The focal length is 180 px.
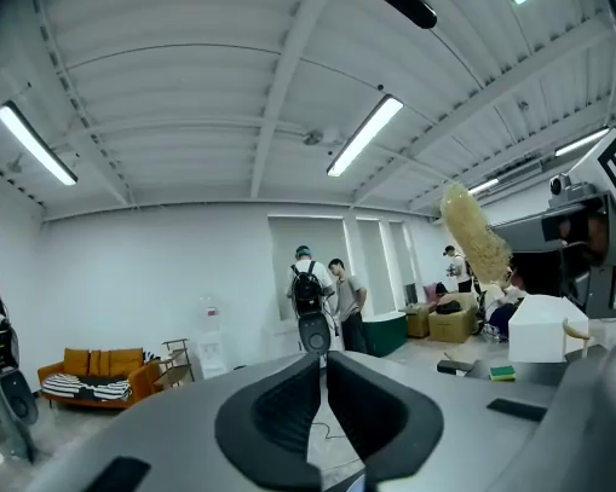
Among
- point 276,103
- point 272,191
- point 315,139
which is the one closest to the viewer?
point 276,103

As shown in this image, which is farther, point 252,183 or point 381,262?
point 381,262

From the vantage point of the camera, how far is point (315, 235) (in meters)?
3.11

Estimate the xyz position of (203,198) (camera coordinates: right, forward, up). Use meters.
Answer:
(-1.410, 2.302, 0.659)

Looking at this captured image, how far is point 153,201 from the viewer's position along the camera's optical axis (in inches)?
79.70

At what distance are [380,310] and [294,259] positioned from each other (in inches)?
76.33

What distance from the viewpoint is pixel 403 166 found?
222.8 cm

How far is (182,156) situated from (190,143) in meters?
0.23

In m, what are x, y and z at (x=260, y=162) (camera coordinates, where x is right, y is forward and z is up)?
(-0.525, 1.939, 0.932)

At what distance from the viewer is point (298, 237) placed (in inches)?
116.67

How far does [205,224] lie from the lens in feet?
7.82

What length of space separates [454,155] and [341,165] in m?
1.94

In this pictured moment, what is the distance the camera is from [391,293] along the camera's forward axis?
345.3 cm

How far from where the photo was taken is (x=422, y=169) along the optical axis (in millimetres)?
2637

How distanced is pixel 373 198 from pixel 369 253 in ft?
3.61

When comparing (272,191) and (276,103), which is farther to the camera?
(272,191)

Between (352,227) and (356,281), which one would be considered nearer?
(356,281)

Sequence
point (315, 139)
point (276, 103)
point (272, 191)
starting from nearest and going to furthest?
1. point (276, 103)
2. point (315, 139)
3. point (272, 191)

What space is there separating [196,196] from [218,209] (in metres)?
0.36

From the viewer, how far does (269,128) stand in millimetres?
1518

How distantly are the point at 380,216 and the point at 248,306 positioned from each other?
319.8 cm

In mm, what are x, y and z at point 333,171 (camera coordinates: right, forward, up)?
(283, 2017, 862)

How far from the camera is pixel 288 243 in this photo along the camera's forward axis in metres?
2.86
